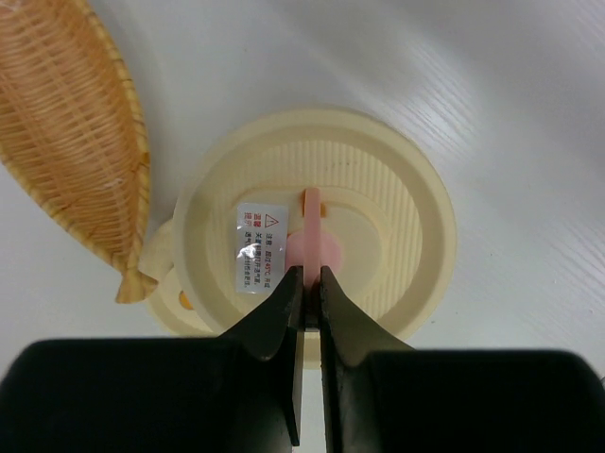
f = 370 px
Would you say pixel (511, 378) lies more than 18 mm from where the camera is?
yes
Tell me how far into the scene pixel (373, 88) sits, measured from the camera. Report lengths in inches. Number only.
10.4
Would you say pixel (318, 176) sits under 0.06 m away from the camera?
no
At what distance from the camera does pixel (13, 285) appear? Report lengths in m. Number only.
0.298
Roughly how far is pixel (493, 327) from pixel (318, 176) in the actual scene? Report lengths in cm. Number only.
24.9
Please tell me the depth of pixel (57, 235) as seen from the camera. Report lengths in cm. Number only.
28.8
